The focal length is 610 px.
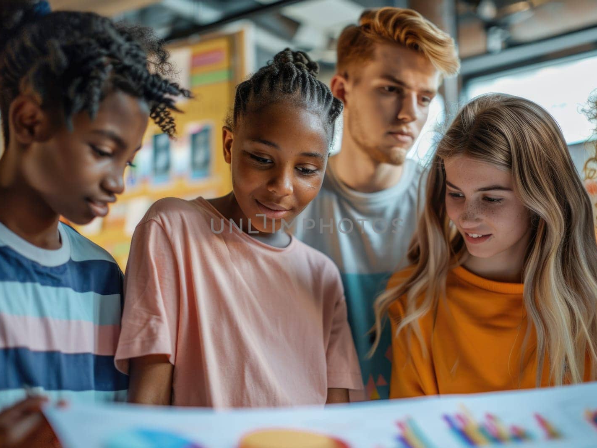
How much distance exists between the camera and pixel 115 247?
57.6 inches

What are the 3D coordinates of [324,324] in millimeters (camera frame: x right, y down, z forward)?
(44, 169, 1029)

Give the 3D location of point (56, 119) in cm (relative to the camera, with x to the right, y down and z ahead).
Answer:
(-28, -12, 72)

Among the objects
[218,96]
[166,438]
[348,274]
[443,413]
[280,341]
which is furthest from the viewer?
[218,96]

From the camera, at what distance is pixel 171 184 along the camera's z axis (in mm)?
1601

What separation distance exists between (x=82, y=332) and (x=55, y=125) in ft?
0.86

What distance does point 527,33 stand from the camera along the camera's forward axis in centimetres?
298

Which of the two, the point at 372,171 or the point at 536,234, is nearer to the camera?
the point at 536,234

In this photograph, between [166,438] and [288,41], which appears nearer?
[166,438]

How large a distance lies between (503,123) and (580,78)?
147cm

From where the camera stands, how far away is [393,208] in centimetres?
128

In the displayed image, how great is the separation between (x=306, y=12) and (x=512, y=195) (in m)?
1.89

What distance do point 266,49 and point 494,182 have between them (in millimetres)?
1903

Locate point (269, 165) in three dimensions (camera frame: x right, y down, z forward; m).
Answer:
(-0.04, -0.09, 0.90)

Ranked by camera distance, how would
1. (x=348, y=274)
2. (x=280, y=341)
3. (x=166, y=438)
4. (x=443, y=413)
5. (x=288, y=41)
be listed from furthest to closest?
(x=288, y=41) > (x=348, y=274) > (x=280, y=341) > (x=443, y=413) > (x=166, y=438)

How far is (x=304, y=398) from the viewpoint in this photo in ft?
3.07

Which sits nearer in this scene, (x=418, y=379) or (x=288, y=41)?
(x=418, y=379)

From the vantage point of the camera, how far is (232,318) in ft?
2.95

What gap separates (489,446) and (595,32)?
230cm

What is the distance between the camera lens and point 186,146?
5.40ft

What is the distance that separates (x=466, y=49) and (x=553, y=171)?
88.9 inches

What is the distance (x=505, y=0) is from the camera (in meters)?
2.82

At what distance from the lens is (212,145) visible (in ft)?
5.12
